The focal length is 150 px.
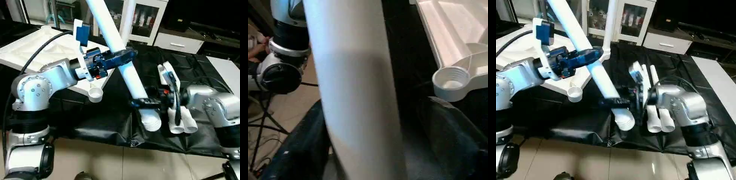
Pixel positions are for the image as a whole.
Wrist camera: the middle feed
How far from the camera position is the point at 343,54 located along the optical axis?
0.212ft

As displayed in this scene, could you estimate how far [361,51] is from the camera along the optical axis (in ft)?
0.215

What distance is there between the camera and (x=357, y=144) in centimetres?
6.7

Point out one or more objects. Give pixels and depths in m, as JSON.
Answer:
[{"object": "tube", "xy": [357, 93], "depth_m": 0.066}]

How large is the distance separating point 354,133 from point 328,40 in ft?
0.141

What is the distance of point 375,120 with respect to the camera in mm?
68

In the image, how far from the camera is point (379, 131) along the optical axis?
0.068 meters

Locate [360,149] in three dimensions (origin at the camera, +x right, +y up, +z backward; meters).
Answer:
(-0.003, -0.026, -0.067)

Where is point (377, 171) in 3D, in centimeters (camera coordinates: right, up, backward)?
(0.5, -3.8, -6.9)

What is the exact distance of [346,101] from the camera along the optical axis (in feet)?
0.216

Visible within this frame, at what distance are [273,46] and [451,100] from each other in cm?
31.4

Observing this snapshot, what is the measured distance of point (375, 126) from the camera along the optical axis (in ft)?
0.222

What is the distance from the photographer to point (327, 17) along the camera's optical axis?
0.064m
